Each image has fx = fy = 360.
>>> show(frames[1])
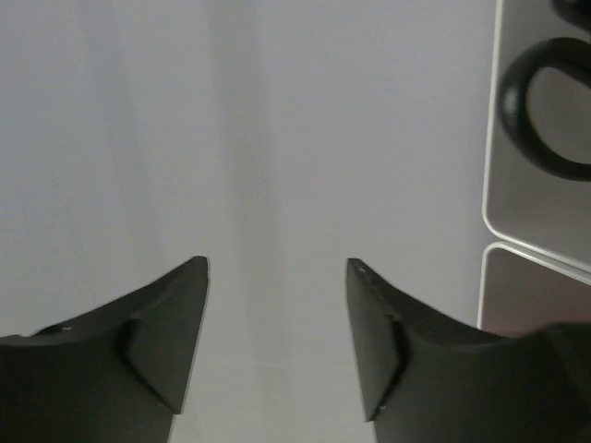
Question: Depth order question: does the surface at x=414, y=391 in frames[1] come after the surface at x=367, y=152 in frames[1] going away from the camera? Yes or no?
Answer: No.

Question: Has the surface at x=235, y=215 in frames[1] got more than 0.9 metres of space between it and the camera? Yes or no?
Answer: No.

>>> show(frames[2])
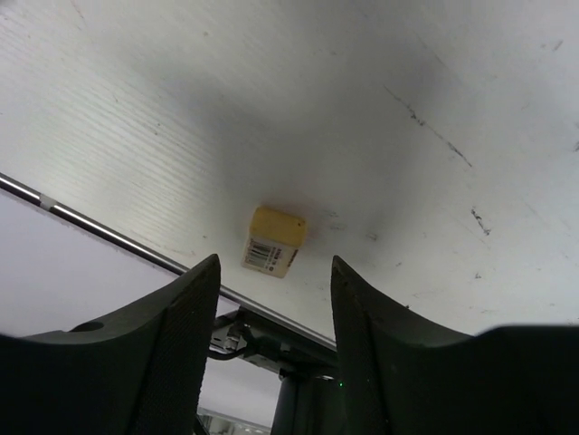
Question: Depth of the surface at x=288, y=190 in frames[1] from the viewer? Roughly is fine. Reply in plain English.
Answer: Its depth is about 0.52 metres.

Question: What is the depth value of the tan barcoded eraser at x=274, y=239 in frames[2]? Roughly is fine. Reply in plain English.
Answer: Its depth is about 0.14 metres.

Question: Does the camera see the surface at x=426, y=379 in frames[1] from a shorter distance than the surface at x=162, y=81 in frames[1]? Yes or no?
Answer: Yes.

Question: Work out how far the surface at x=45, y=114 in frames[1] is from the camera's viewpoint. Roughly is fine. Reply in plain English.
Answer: That's 0.53 metres.

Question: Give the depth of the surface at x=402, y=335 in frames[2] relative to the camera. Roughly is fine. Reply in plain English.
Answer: The depth is 0.07 metres.

